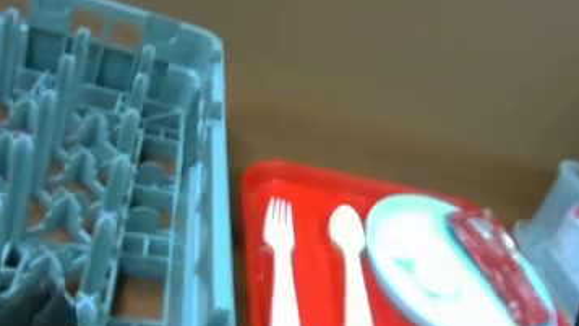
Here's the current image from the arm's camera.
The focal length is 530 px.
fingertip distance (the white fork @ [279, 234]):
34.5 centimetres
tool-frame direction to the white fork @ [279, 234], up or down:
down
